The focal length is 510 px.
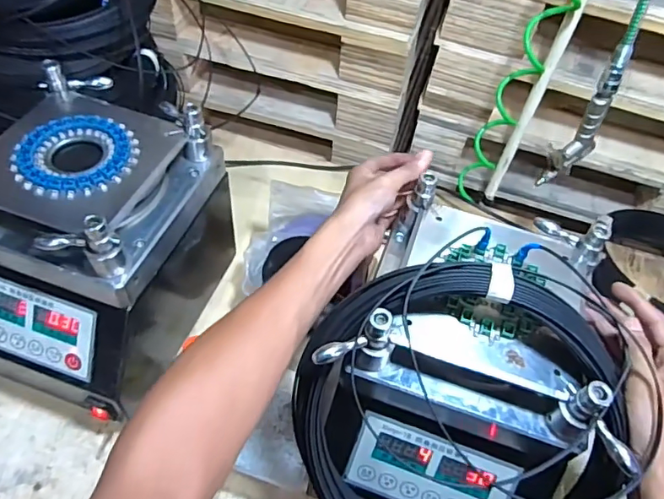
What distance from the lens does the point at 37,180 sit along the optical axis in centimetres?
50.4

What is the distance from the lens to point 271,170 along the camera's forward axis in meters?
0.953

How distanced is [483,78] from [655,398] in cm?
59.7

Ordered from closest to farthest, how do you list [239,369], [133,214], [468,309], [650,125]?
[239,369] < [468,309] < [133,214] < [650,125]

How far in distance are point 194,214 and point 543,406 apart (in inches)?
16.51

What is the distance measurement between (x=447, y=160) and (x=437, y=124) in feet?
0.255

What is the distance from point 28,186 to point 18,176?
17mm

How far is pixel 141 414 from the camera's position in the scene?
33.5 centimetres

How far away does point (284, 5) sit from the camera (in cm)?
89.5

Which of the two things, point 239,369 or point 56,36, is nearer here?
point 239,369

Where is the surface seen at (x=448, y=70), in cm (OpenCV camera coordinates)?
(19.3, -29.7, 84.1)

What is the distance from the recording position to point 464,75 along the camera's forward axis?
0.836m

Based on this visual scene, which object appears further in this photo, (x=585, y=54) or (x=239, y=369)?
(x=585, y=54)

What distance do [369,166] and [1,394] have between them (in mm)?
535

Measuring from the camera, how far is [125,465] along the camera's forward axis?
310 millimetres

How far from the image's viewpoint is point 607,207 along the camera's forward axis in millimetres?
1002

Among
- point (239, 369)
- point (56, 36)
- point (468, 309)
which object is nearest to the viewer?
point (239, 369)

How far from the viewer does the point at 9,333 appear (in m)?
0.557

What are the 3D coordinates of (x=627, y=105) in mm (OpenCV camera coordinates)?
(465, -226, 790)

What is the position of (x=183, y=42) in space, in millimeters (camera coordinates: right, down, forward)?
(-290, -405, 1010)

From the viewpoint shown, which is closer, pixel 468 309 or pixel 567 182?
pixel 468 309

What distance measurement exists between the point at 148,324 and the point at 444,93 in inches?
23.93

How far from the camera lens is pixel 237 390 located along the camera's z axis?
0.371 m
